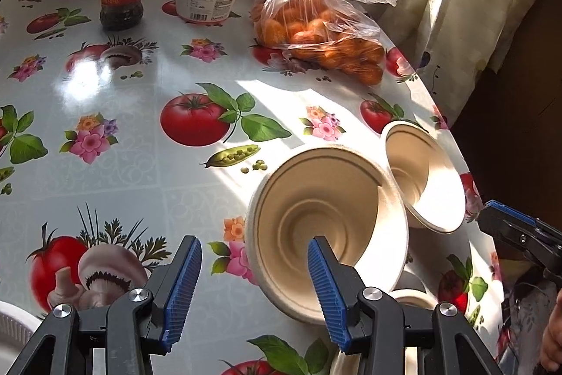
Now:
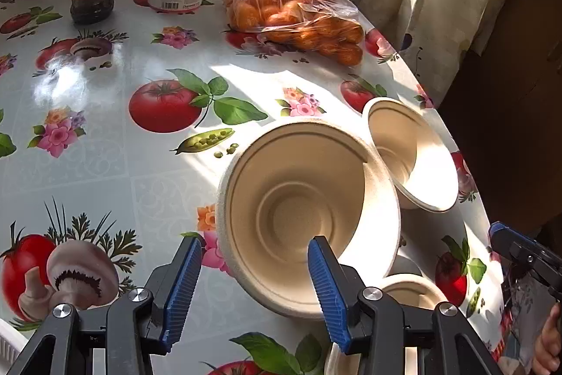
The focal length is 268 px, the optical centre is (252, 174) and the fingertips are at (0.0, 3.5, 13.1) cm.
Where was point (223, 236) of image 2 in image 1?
[251, 248]
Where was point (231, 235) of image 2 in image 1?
[258, 247]
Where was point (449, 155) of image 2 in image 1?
[459, 177]
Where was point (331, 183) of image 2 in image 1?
[348, 203]
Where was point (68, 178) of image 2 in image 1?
[102, 185]
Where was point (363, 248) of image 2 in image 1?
[372, 262]
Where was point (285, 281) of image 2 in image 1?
[300, 290]
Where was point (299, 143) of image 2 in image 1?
[322, 166]
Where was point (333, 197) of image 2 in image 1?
[348, 215]
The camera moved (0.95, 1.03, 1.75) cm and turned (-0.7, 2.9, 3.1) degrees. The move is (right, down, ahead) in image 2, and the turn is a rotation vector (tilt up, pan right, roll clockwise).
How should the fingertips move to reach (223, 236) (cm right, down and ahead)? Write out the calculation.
Same point in image 1: (251, 248)
Lens distortion: too large to triangulate
Depth by eye ~ 14.0 cm
Right of the camera = (x - centre x) * depth / focal length = (223 - 252) * 14.0 / 268 = -1.5 cm
Down from the camera = (y - centre y) * depth / focal length = (236 - 174) * 14.0 / 268 = 3.2 cm
Offset = (right, down, depth) - fingertips = (-1.5, 3.2, 14.0) - (0.0, 3.5, 13.1) = (-1.5, -0.3, 0.9) cm
Between the fingers? maybe
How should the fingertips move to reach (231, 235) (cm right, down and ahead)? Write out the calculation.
Same point in image 1: (258, 247)
Lens distortion: small
With the camera's turn undone = (258, 247) rotated by (0.7, -2.9, -3.1) degrees = (248, 243)
Disparity in x = 248 - 231 = 17 px
Pixels from centre = 248 - 252 = -4 px
Depth = (focal length * move right - pixels from centre * move ahead) / disparity = (268 * 0.95 - (-4) * 1.75) / 17 = (254.6 - (-7)) / 17 = 261.6 / 17 = 15.4 cm
Right of the camera = (x - centre x) * depth / focal length = (231 - 252) * 15.4 / 268 = -1.2 cm
Down from the camera = (y - centre y) * depth / focal length = (235 - 174) * 15.4 / 268 = 3.5 cm
Offset = (right, down, depth) - fingertips = (-1.2, 3.5, 15.4) - (0.0, 3.5, 13.1) = (-1.2, 0.0, 2.3) cm
Between the fingers? no
